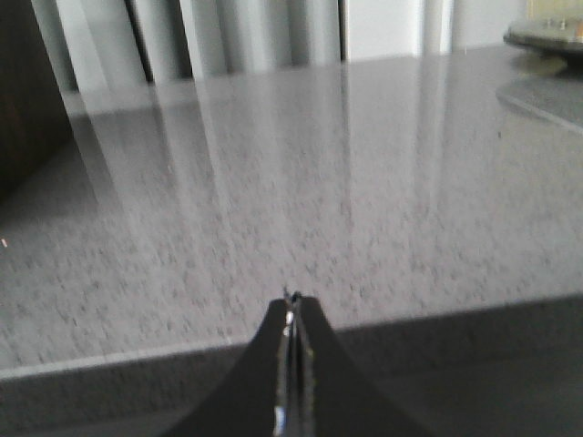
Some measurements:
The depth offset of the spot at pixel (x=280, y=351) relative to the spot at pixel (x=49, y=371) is -11.9 centimeters.
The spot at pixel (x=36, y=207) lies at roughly 35.7 centimeters from the camera.
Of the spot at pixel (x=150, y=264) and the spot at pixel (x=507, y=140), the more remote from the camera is the spot at pixel (x=507, y=140).
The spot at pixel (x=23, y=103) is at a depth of 41.5 centimeters.
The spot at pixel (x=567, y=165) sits 34.2 centimeters from the camera.
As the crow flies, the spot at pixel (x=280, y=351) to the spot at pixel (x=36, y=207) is 33.9 centimeters.
